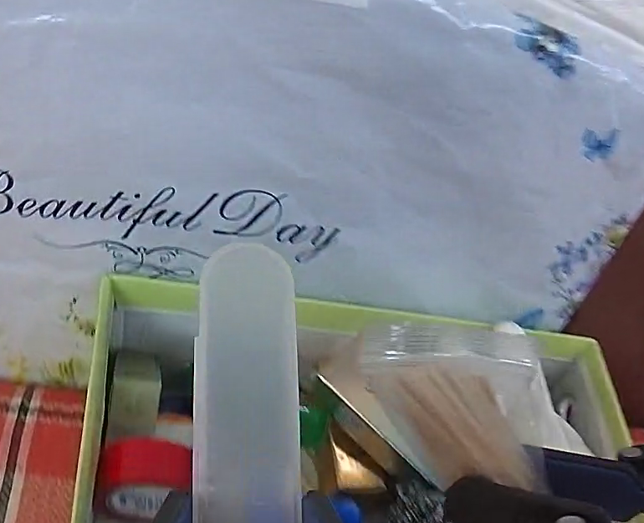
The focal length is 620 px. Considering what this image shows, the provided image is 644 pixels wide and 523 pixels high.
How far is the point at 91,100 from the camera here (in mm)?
219

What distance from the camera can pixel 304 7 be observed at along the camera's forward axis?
20.8 centimetres

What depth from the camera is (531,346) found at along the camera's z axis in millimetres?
314

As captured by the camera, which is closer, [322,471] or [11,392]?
[322,471]

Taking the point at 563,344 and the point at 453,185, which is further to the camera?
the point at 563,344

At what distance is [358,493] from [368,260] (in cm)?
10.8

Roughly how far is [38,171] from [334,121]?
12.1cm

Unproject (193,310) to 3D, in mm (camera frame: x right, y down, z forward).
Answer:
(-62, 23, 294)

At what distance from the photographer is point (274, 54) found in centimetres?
21.9

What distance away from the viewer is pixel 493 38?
22.5 centimetres

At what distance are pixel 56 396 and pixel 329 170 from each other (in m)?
0.200

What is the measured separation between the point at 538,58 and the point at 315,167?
0.103 m

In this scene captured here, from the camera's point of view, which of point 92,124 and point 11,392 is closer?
point 92,124

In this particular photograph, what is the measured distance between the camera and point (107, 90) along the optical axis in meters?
0.218

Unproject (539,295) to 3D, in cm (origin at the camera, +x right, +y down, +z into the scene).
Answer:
(11.9, 1.6, 32.5)

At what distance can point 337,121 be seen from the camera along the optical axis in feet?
0.793

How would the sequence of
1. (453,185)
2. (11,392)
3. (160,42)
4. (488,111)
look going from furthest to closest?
(11,392) → (453,185) → (488,111) → (160,42)

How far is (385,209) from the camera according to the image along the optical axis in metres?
0.274

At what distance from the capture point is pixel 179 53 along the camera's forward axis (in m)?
0.213

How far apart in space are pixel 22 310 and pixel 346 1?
214 mm

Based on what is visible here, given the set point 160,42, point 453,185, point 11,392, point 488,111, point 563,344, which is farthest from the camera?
point 563,344

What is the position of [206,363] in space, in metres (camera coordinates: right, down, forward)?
(-0.029, 0.026, 0.155)

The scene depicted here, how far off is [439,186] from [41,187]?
16.9 centimetres
